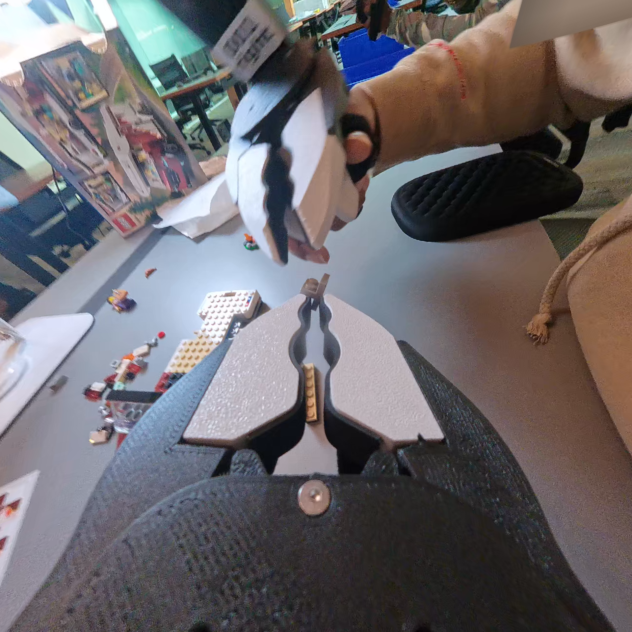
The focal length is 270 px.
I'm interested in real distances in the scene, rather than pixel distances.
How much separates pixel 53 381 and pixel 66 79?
1.507ft

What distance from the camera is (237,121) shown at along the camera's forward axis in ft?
0.622

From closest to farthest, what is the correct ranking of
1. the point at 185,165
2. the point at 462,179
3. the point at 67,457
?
the point at 67,457 → the point at 462,179 → the point at 185,165

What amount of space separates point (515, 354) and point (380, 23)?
1.156 meters

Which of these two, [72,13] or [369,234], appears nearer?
[369,234]

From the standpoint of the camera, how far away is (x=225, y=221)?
463 millimetres

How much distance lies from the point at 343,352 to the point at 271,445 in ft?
0.120

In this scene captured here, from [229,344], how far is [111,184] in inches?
23.44

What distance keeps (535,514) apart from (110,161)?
67.9 cm

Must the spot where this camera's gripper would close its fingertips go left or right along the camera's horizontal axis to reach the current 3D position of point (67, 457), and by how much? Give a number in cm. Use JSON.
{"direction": "left", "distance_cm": 22.6}

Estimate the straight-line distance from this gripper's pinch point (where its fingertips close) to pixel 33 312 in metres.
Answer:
0.559

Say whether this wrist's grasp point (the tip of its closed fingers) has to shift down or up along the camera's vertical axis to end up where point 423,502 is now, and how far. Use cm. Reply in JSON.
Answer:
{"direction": "down", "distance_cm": 4.4}

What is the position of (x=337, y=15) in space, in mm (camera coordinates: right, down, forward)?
(350, -4810, 4242)

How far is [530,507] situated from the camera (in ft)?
0.172

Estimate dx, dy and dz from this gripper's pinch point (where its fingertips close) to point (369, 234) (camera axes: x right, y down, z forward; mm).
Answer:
(68, -93, 190)

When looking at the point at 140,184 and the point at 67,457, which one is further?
the point at 140,184

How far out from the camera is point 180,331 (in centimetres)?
31.3

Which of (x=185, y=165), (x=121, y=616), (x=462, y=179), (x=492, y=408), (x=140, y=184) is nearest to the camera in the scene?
(x=121, y=616)

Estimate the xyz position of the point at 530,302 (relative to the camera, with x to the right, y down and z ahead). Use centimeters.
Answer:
(17.7, -1.1, 21.9)

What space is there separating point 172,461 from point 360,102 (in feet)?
0.879

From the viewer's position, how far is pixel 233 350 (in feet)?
0.297

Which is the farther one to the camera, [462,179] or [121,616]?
[462,179]

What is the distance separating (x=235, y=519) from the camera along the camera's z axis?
47 mm

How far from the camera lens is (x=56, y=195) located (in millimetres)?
1540

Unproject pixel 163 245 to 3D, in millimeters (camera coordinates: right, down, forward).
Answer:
(-273, -126, 475)

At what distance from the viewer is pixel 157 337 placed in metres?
0.318

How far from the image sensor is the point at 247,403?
0.072m
